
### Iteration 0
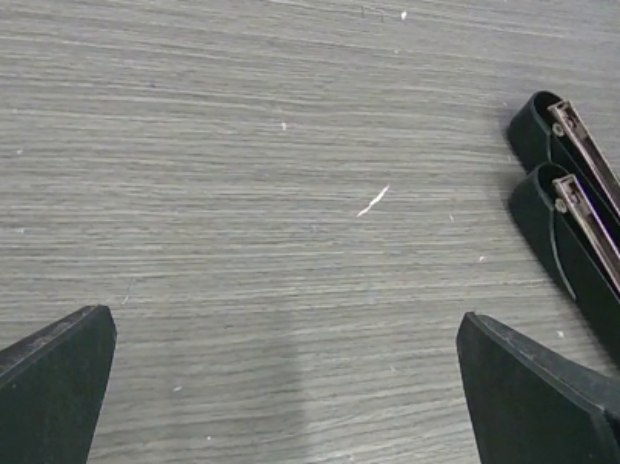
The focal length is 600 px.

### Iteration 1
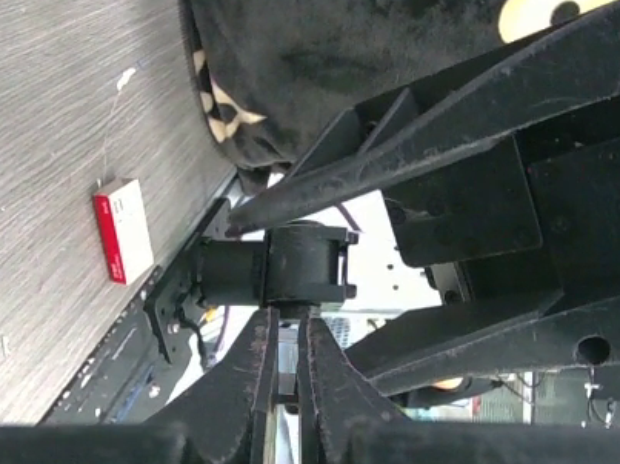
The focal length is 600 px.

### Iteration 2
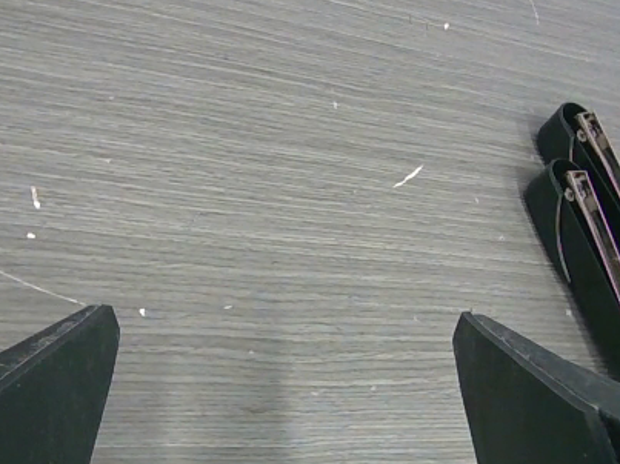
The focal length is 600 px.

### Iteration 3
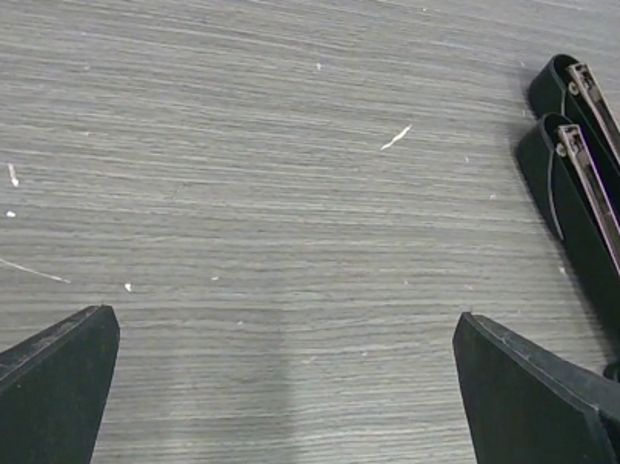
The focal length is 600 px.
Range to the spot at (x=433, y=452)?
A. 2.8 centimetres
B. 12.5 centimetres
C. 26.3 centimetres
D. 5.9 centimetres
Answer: C
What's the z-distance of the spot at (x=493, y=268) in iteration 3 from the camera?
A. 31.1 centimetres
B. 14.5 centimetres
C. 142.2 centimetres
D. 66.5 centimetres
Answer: A
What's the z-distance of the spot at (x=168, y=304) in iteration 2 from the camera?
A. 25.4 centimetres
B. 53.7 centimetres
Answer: A
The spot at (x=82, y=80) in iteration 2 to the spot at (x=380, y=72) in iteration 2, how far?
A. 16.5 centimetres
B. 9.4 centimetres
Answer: A
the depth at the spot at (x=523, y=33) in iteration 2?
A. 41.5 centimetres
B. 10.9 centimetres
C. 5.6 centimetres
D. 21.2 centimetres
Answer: A
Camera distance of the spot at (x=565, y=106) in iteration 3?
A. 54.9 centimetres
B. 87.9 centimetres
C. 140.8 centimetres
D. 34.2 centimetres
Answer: D
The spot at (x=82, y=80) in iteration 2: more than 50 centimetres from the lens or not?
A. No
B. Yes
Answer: A
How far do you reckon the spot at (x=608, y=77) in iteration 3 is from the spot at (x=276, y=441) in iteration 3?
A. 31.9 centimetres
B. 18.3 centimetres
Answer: A
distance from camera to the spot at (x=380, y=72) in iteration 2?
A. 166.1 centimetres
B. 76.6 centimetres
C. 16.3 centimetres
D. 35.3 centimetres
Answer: D
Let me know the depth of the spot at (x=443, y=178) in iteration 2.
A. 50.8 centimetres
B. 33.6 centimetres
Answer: B
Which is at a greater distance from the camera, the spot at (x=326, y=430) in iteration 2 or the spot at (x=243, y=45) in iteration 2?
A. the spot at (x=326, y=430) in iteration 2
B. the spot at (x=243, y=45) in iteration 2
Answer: B
